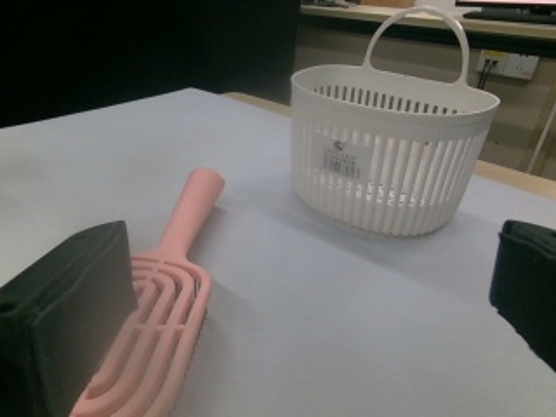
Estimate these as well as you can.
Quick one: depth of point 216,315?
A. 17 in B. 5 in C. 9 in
C
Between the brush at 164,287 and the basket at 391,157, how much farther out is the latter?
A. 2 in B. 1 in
A
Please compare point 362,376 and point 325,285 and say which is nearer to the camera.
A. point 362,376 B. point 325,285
A
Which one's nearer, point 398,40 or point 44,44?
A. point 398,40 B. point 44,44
B
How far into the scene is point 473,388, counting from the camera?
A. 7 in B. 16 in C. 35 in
A
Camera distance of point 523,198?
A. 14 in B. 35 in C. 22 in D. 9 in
A
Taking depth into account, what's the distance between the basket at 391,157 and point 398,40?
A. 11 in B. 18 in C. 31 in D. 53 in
D
